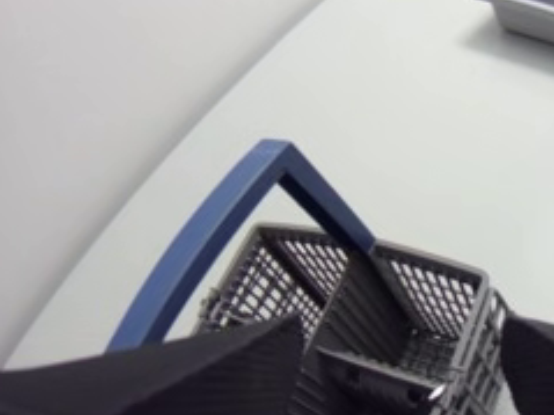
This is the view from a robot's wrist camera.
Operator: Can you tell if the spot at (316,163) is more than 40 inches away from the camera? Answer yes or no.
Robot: No.
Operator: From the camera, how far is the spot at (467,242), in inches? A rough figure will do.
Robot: ~15 inches.
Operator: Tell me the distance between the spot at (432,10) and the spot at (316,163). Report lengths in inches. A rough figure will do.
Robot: ~10 inches.
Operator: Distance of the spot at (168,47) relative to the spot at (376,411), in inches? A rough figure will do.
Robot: ~19 inches.
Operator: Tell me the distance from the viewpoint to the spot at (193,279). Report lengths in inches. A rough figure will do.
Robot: ~7 inches.
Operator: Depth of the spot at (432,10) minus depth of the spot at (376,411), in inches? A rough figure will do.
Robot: ~11 inches.
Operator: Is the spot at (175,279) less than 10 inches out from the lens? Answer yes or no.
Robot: Yes.
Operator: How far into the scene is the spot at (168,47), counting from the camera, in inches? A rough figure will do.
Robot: ~24 inches.
